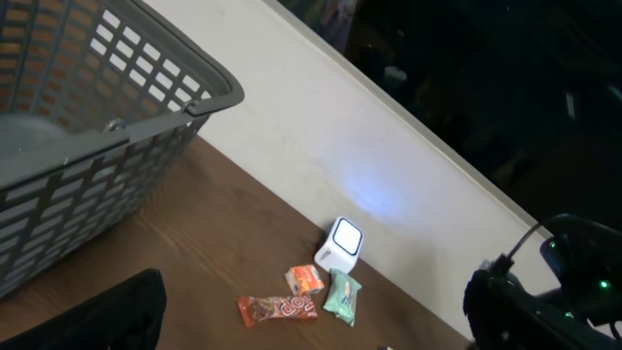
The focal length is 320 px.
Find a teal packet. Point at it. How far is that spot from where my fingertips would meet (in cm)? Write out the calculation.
Where the fingertips would meet: at (310, 287), depth ≈ 9.5 cm
Teal packet: at (340, 304), depth ≈ 64.0 cm
Forward = object depth - fingertip depth = 64.0 - 9.5 = 54.5 cm
Right of the fingertips ≈ 5.6 cm
Down from the fingertips ≈ 22.9 cm
Straight-line distance = √(forward² + right² + down²) = √(54.5² + 5.6² + 22.9²) = 59.4 cm
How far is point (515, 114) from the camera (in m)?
0.737
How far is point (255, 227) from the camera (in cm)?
68.4
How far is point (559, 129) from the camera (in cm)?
73.8
